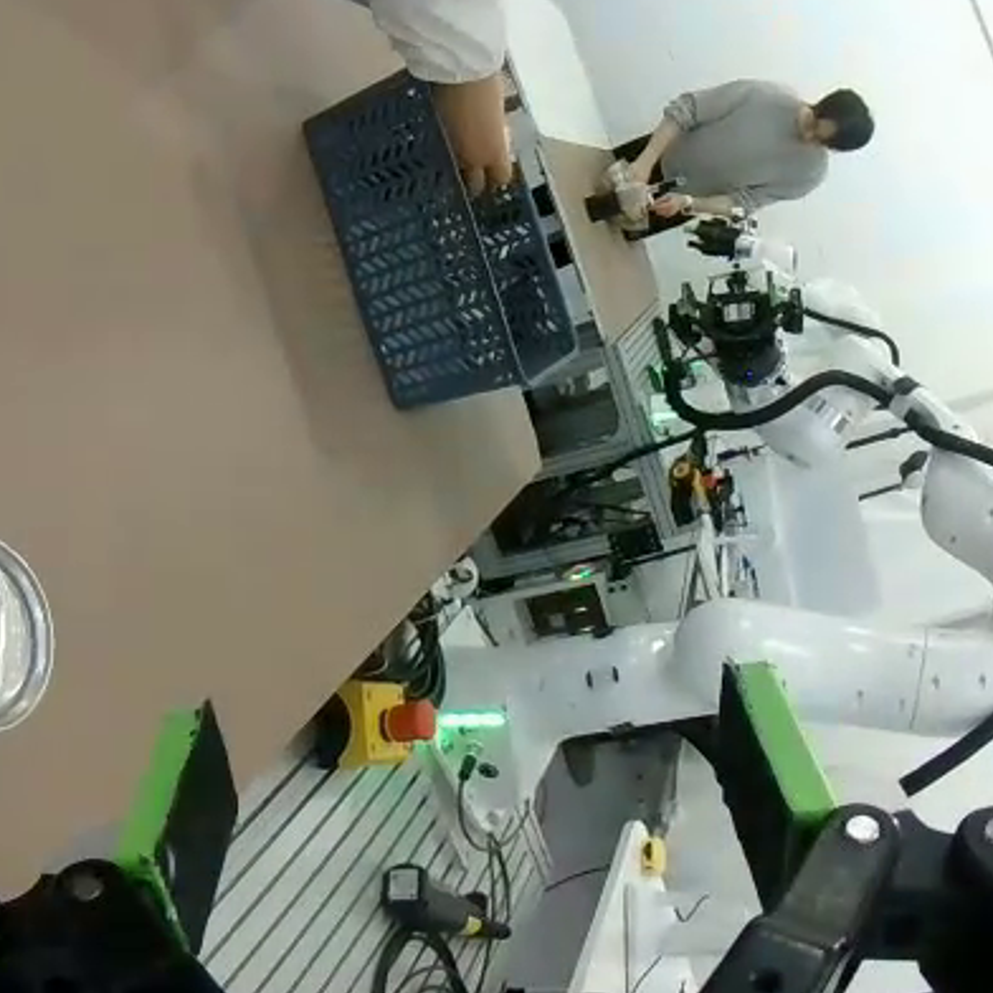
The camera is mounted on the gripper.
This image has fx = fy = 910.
From this photo, how wide is the basket? Tell me briefly.
Maybe 0.178 meters.
Tell me how long the basket is, end to end. Tell me briefly.
Around 0.280 meters long.
Guess how far the basket is from the lens. Tell me briefly.
It's about 0.758 meters away.
